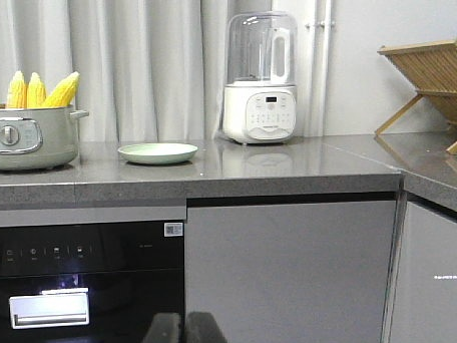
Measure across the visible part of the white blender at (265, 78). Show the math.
True size ≈ 21.0 cm
Edge pixels: (226, 78), (294, 78)
Size in pixels = 294 - 226 = 68 px
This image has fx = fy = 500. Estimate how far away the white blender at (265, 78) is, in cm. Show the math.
Distance = focal length · true size / size in pixels = 500 · 21.0 / 68 = 154.4 cm
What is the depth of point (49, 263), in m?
1.03
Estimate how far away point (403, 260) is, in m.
1.06
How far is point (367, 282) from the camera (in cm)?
111.4
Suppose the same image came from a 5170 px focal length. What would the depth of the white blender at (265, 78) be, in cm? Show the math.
Distance = focal length · true size / size in pixels = 5170 · 21.0 / 68 = 1596.6 cm
